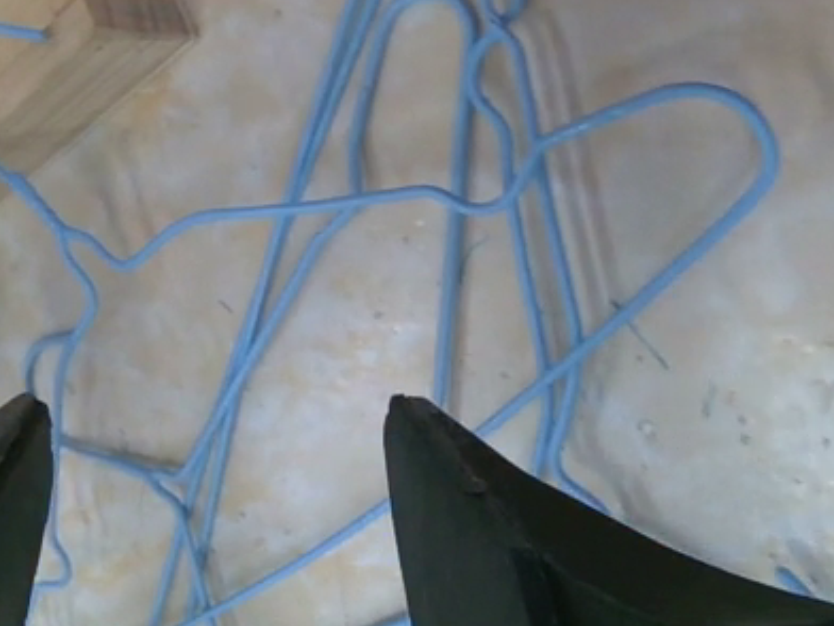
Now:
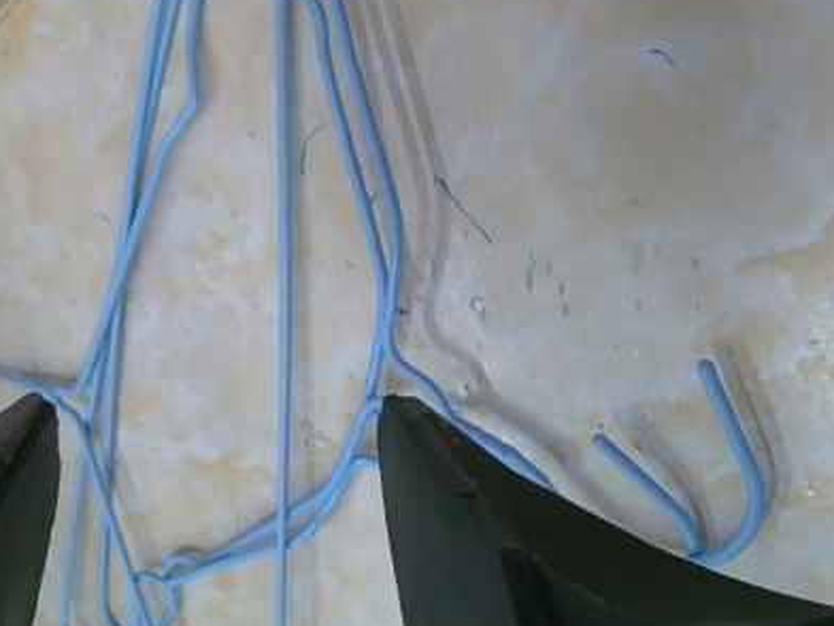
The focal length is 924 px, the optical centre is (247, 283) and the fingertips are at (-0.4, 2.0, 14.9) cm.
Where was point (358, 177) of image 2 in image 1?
[530, 292]
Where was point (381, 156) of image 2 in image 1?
[567, 278]
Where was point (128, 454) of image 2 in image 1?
[225, 543]
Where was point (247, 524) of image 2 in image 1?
[360, 625]
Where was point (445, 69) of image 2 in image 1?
[631, 197]
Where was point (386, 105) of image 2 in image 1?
[563, 225]
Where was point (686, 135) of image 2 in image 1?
out of view
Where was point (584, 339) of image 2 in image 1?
[762, 470]
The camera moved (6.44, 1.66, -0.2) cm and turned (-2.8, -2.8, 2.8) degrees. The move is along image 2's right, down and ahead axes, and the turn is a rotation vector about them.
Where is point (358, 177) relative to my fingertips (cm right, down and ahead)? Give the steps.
Match in image 1: (530, 292)
Lens distortion: small
With the camera's turn undone = (530, 292) rotated by (2.8, 2.8, -2.8) degrees = (580, 231)
Shift in x = 580 - 358 = 222 px
Pixels from centre = 580 - 247 = 333 px
Depth = (focal length · move right - pixels from centre · move ahead) / shift = (924 · 6.44 - 333 · (-0.2)) / 222 = (5950.56 - (-66.6)) / 222 = 6017.16 / 222 = 27.1 cm
Right of the camera = (x - centre x) · depth / focal length = (358 - 247) · 27.1 / 924 = 3.3 cm
Down from the camera = (y - centre y) · depth / focal length = (177 - 283) · 27.1 / 924 = -3.1 cm
Offset = (right, down, depth) - fingertips = (3.3, -3.1, 27.1) - (-0.4, 2.0, 14.9) = (3.7, -5.1, 12.2) cm
Would closing now pinch that exact spot? no
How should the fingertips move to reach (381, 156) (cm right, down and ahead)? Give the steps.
Match in image 1: (567, 278)
Lens distortion: small
With the camera's turn undone = (567, 278) rotated by (2.8, 2.8, -2.8) degrees = (617, 215)
Shift in x = 617 - 381 = 236 px
Pixels from centre = 617 - 247 = 370 px
Depth = (focal length · move right - pixels from centre · move ahead) / shift = (924 · 6.44 - 370 · (-0.2)) / 236 = (5950.56 - (-74)) / 236 = 6024.56 / 236 = 25.5 cm
Right of the camera = (x - centre x) · depth / focal length = (381 - 247) · 25.5 / 924 = 3.7 cm
Down from the camera = (y - centre y) · depth / focal length = (156 - 283) · 25.5 / 924 = -3.5 cm
Offset = (right, down, depth) - fingertips = (3.7, -3.5, 25.5) - (-0.4, 2.0, 14.9) = (4.1, -5.5, 10.6) cm
Would closing now pinch that exact spot? no
